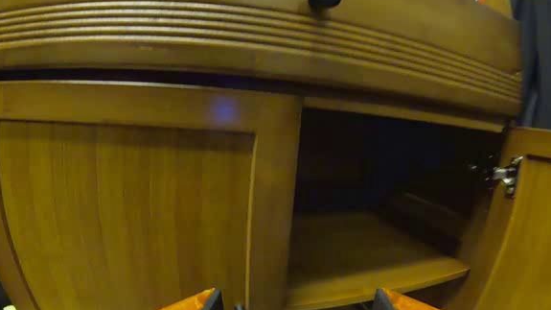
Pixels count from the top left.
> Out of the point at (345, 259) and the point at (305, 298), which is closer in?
point at (305, 298)
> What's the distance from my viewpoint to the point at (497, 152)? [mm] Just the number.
292
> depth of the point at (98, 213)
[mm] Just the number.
213
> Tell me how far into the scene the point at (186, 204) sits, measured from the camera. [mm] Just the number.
231
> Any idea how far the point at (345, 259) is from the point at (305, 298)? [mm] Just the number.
116
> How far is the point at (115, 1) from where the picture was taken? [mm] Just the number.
170
